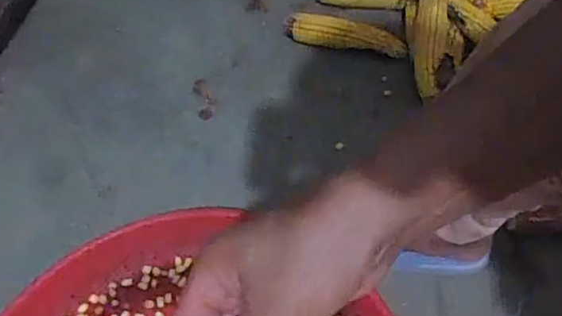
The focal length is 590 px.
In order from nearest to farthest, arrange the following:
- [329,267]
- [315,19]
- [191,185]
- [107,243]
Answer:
[329,267] → [107,243] → [191,185] → [315,19]

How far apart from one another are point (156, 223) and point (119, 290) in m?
0.092

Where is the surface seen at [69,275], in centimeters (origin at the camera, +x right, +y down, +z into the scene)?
(-23.9, 13.2, 73.1)

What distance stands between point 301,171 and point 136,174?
8.98 inches

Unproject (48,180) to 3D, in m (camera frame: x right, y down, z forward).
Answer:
(-0.318, 0.028, 0.873)

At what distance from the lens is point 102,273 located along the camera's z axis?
2.461 feet

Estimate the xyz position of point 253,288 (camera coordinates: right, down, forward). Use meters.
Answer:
(-0.011, 0.056, 0.267)

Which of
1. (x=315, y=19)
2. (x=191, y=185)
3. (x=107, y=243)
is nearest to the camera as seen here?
(x=107, y=243)

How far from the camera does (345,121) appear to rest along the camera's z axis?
88.1 centimetres

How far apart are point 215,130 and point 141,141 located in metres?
0.104

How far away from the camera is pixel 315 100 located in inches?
36.13

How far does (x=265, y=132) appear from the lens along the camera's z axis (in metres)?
0.883

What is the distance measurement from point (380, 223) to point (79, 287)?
563 mm

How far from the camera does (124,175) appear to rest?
84.7 cm

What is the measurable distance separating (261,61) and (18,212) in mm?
407

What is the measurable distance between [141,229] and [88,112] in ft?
0.793

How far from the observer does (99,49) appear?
3.187 ft

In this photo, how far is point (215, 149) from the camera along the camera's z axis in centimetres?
86.4

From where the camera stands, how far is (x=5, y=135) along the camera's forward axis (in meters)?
0.876

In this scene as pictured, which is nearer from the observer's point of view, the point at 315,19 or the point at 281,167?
the point at 281,167

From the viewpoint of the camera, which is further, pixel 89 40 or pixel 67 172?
pixel 89 40

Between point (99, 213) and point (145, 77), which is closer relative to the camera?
point (99, 213)

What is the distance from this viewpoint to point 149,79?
946 millimetres
